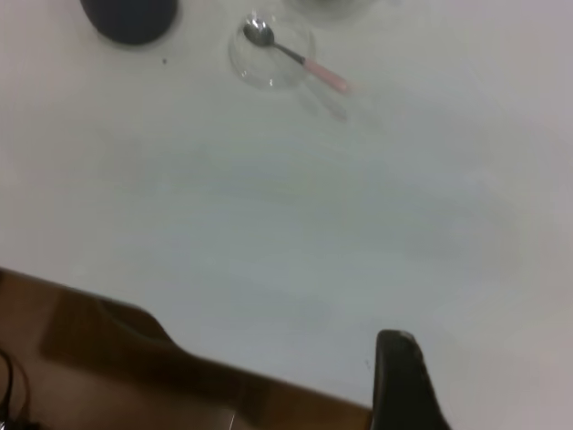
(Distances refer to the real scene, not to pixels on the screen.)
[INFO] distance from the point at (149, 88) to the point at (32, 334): 86.9 centimetres.
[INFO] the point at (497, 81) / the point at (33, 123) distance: 43.9 centimetres.
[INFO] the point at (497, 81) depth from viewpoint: 53.4 centimetres.
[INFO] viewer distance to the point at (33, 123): 51.9 centimetres.
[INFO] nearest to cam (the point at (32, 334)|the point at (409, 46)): The point at (409, 46).
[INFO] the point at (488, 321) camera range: 45.5 centimetres.
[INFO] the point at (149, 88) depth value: 53.2 centimetres.
